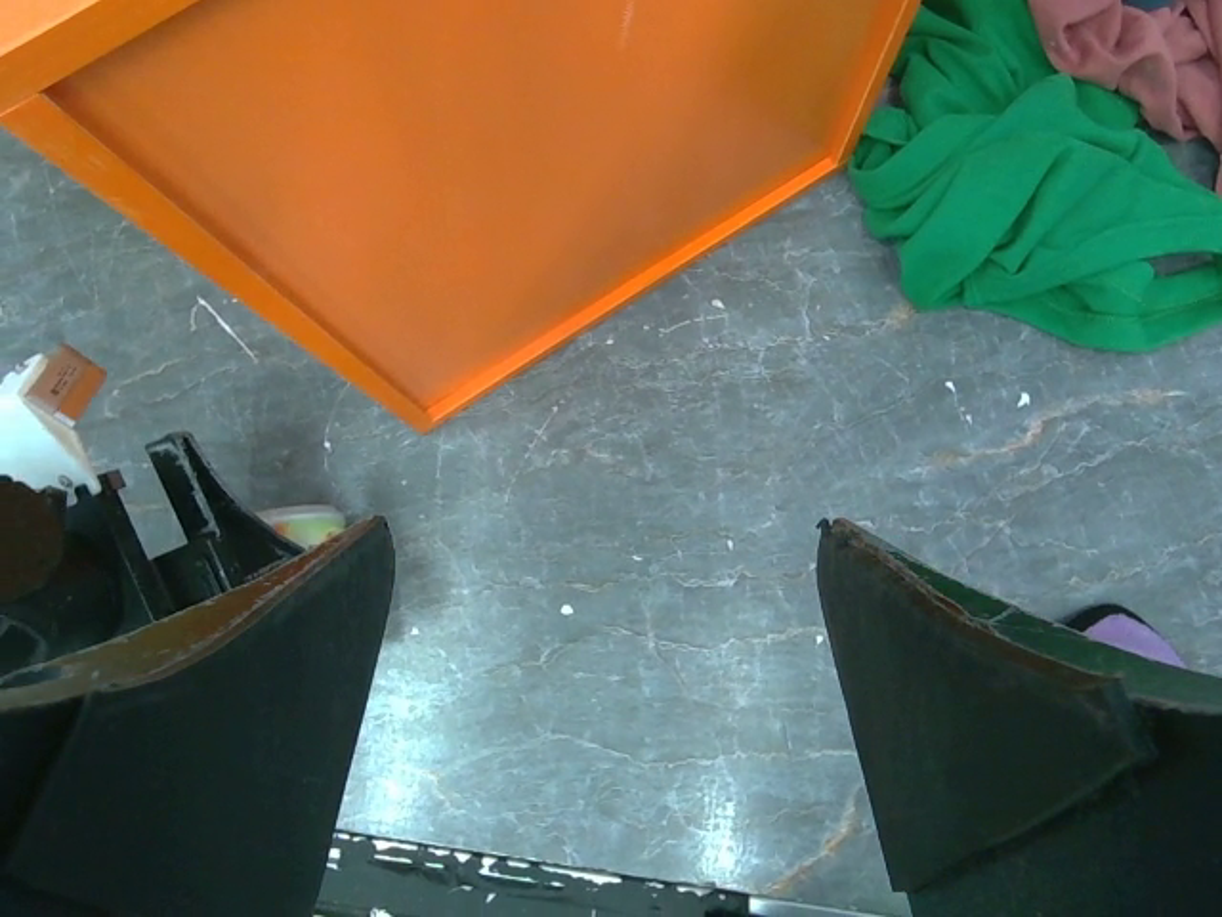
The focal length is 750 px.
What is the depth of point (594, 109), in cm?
30.7
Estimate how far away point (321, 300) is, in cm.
31.1
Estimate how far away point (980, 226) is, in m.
0.429
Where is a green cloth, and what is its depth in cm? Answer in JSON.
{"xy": [1020, 190], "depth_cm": 41.7}
